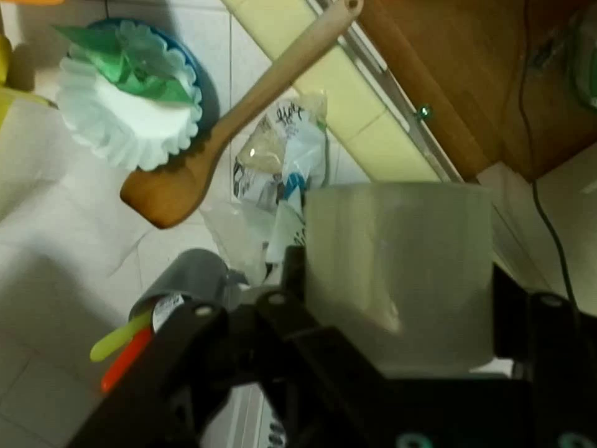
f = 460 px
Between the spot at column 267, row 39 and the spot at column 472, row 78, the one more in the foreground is the spot at column 267, row 39.
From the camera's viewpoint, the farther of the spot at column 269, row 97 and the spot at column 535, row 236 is the spot at column 535, row 236.
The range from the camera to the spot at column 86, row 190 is 48.9 cm.
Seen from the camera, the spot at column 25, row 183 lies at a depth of 46.9 cm.
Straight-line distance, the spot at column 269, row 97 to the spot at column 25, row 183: 27.0 cm.
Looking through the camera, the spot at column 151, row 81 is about 37.1 cm away.
